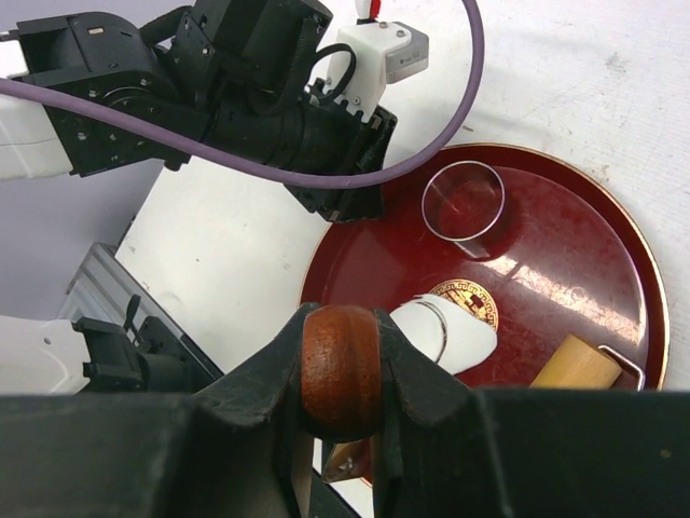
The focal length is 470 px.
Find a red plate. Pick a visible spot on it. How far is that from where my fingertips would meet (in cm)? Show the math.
Where the fingertips would meet: at (342, 315), depth ≈ 14.9 cm
Red plate: at (573, 277), depth ≈ 36.2 cm
Ahead = object depth − fingertip depth = 36.2 − 14.9 = 21.3 cm
Right of the fingertips ≈ 17.4 cm
Down from the fingertips ≈ -0.3 cm
Distance = √(ahead² + right² + down²) = √(21.3² + 17.4² + (-0.3)²) = 27.5 cm
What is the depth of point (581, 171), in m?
0.36
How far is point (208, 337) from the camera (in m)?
0.55
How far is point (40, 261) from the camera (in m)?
0.66
